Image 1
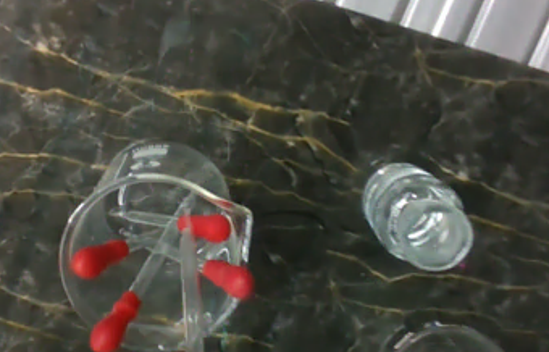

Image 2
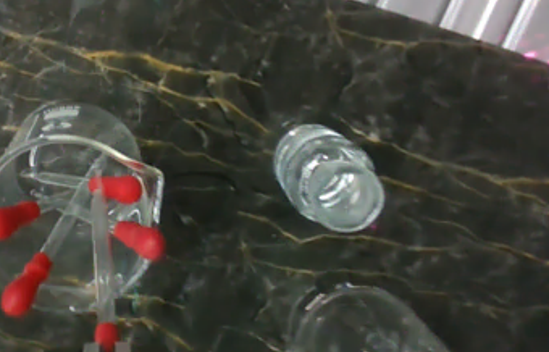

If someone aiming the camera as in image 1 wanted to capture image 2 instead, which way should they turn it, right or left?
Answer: right
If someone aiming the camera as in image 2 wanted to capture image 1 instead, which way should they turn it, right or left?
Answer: left
